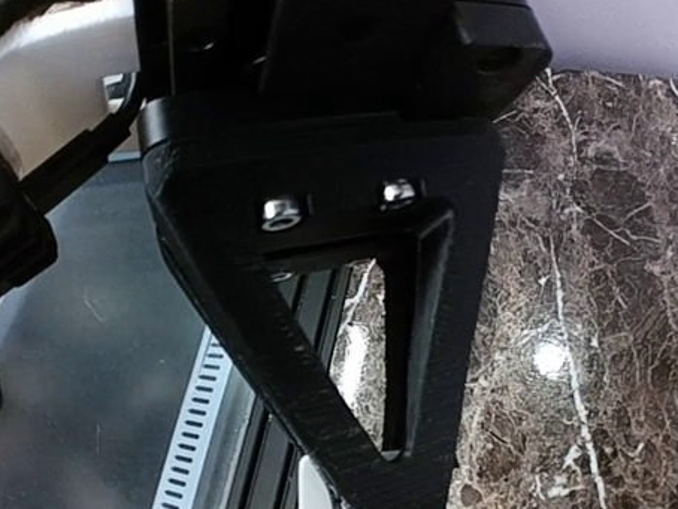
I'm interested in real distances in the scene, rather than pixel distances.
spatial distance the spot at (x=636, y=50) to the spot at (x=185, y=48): 65.1 centimetres.
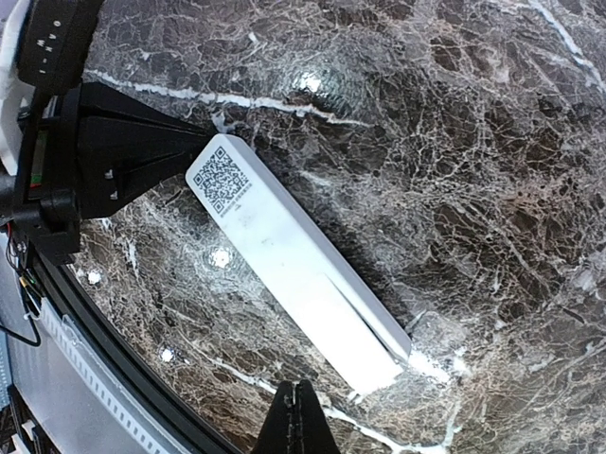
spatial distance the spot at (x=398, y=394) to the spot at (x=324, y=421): 11.6 centimetres.
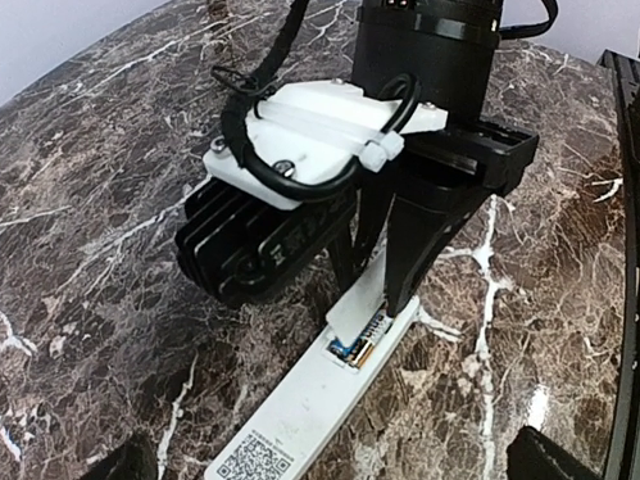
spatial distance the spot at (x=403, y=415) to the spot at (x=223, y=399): 9.8 centimetres.
